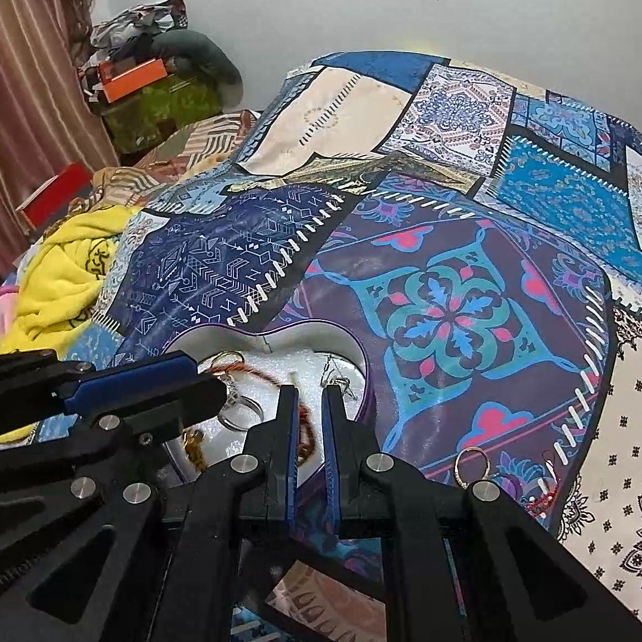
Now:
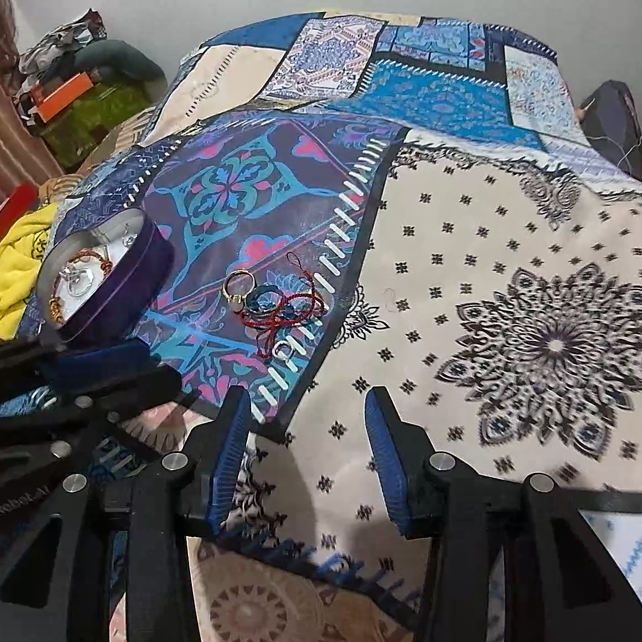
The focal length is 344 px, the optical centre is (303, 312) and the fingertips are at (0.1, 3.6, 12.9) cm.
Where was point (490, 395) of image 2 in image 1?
out of view
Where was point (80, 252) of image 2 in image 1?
[228, 361]
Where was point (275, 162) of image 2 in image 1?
[509, 300]
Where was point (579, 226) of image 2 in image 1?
out of view
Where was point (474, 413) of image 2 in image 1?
out of view
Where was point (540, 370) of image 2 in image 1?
out of view
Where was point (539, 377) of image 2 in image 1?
out of view
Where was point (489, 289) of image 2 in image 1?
out of view
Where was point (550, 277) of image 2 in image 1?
out of view
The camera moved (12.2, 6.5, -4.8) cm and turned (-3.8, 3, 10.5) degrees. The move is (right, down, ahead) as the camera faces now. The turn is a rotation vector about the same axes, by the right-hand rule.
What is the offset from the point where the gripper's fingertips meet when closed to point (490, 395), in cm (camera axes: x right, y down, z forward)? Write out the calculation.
Same point in image 1: out of view, so can't triangulate
Estimated depth: about 11.9 cm
Right of the camera: about 7.4 cm
Down from the camera: about 3.3 cm
Offset = (right, down, depth) - fingertips = (7.4, 3.3, 11.9) - (0.1, 3.6, 12.9) = (7.3, -0.3, -1.0) cm
Would the fingertips close on that exact spot? no
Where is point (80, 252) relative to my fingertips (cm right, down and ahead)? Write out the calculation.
Same point in image 1: (228, 361)
Lens distortion: too large to triangulate
Estimated depth: about 21.4 cm
Right of the camera: about -16.6 cm
Down from the camera: about -4.5 cm
Offset = (right, down, depth) - fingertips = (-16.6, -4.5, 21.4) - (0.1, 3.6, 12.9) = (-16.7, -8.1, 8.5) cm
Would the fingertips close on that exact spot? no
